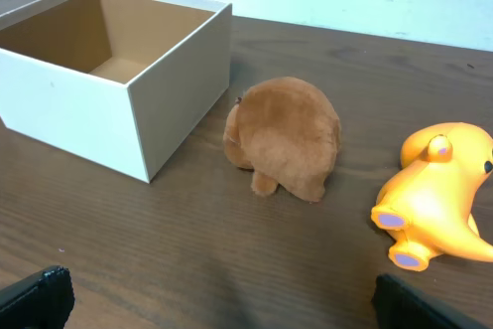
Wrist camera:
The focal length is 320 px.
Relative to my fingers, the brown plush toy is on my right.
